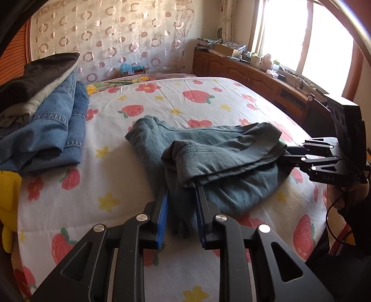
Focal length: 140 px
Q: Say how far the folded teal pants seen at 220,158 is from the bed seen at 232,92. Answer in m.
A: roughly 0.347 meters
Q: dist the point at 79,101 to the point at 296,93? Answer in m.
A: roughly 1.453 meters
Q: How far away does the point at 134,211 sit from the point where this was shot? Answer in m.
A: roughly 0.139 meters
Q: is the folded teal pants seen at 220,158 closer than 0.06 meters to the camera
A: nope
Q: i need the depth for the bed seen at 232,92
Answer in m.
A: roughly 0.392 meters
